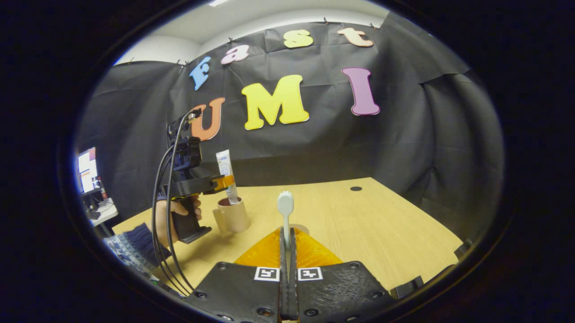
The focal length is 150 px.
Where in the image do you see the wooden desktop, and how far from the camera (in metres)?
(382, 229), 0.264 metres

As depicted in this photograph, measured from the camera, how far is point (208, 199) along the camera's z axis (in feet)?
1.98

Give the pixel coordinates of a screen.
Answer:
(87, 168)

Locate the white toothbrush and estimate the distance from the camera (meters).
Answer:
(285, 204), 0.128 meters

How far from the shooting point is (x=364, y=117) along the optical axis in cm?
58.4

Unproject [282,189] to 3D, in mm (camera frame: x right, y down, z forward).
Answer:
(-32, 134, 687)

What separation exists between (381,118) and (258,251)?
743mm

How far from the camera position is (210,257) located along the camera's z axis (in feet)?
0.73

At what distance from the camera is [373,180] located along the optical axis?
62.4cm

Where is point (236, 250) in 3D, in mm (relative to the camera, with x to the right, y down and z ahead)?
(-119, 223, 259)

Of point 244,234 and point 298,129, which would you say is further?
point 298,129

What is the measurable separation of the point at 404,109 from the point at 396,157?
28.6 cm

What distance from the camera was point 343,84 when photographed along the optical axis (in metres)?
0.57

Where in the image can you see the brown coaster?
[298,227]

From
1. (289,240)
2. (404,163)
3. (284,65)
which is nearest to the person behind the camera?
(289,240)

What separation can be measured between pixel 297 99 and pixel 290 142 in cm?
26.0

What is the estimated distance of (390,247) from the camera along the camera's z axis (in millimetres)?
191

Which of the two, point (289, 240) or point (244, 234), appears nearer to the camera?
point (289, 240)

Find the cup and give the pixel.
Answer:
(234, 217)

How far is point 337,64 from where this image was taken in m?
0.57

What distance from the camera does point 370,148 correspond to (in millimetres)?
624

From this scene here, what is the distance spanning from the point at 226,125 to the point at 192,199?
67.6 cm
